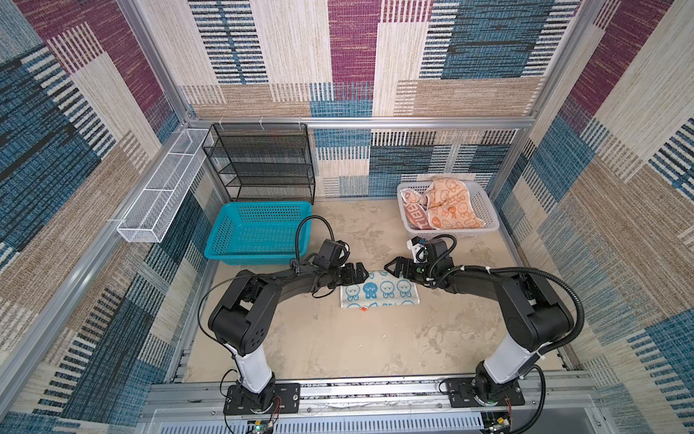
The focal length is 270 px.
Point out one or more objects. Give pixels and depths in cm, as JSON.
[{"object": "orange and cream towel", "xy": [450, 207], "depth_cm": 114.0}, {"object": "aluminium base rail", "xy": [399, 406], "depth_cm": 74.0}, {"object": "white plastic laundry basket", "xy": [484, 195], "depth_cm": 110.6}, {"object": "aluminium frame post", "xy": [510, 176], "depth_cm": 112.2}, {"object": "white wire mesh tray", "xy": [145, 221], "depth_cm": 70.8}, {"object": "black wire shelf rack", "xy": [255, 161], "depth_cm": 111.3}]
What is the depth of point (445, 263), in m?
0.773
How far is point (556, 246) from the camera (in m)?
0.887
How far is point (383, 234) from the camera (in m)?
1.098
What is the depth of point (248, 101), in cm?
90.8
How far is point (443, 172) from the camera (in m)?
1.178
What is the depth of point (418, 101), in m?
0.930
